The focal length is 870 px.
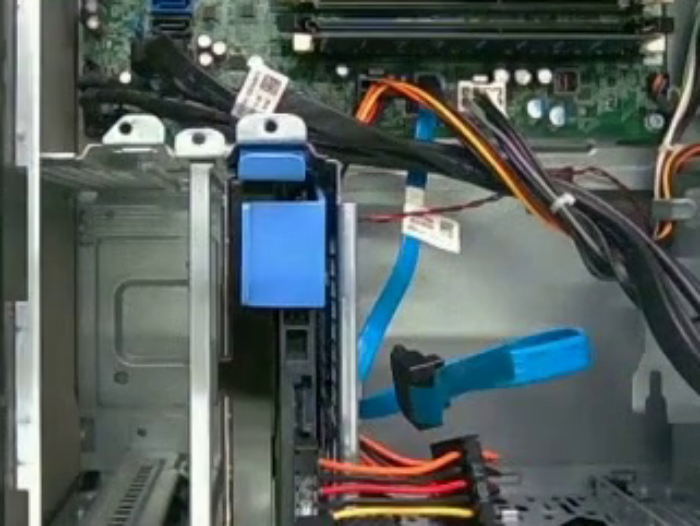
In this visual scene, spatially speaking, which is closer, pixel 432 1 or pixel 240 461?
pixel 240 461

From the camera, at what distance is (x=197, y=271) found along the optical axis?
0.713ft

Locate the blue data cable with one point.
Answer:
(485, 369)

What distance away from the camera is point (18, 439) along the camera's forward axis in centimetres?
20.2

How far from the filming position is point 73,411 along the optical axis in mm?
345

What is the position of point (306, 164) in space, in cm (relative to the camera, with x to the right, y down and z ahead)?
(-1.1, -2.5, 21.6)

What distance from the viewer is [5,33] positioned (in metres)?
0.20

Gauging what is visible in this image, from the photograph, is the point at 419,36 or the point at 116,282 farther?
the point at 116,282

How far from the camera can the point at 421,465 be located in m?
0.23

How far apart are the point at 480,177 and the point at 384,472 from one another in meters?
0.13

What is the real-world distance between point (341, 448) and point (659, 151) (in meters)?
0.21

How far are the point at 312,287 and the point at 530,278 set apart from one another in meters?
0.19

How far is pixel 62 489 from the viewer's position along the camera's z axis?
1.037ft

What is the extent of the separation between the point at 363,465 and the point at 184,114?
0.14 meters

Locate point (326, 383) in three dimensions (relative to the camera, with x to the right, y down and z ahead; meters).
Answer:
(-0.007, 0.031, 0.229)

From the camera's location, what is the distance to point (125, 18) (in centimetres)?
34.9

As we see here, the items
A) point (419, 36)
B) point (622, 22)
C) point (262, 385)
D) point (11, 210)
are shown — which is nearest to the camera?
point (11, 210)

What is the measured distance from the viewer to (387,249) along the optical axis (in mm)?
377

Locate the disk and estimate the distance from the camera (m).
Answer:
[284,413], 0.223 m
